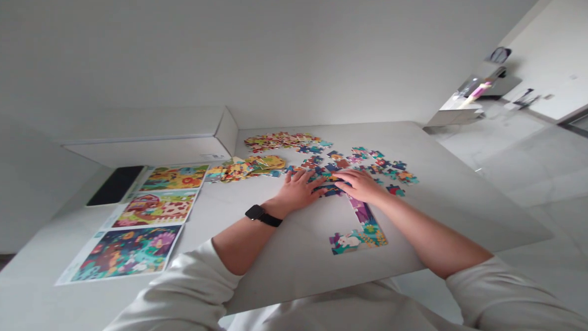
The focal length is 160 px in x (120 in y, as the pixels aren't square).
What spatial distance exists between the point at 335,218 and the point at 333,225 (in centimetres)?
2.7

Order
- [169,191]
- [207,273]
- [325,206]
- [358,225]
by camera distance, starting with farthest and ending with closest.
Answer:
[169,191]
[325,206]
[358,225]
[207,273]

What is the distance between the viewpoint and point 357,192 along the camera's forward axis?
0.373 meters

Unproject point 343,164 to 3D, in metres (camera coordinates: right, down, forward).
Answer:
(0.174, -0.007, 0.527)

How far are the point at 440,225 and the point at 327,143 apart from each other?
19.04 inches

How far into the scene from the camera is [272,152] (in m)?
0.600

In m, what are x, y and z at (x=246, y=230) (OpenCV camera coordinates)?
(-0.092, 0.168, 0.313)

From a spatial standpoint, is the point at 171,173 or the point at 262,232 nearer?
the point at 262,232

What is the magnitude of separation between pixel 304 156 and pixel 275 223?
0.319 meters

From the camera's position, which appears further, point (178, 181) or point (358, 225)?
point (178, 181)

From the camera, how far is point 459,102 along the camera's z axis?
1651mm

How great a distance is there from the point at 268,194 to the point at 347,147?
37.5cm

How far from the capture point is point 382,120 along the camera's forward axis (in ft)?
2.382

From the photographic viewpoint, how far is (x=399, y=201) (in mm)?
326

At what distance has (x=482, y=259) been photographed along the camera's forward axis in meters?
0.218

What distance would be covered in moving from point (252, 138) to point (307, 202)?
1.351 ft

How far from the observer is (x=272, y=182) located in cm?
50.9

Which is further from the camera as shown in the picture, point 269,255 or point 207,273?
point 269,255

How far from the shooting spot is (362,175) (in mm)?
416

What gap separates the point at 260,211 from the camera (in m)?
0.349

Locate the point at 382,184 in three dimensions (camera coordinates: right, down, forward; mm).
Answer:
(284, 81, 455)

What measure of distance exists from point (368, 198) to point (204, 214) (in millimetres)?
432

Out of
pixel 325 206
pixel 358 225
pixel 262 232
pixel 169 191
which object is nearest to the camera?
pixel 262 232
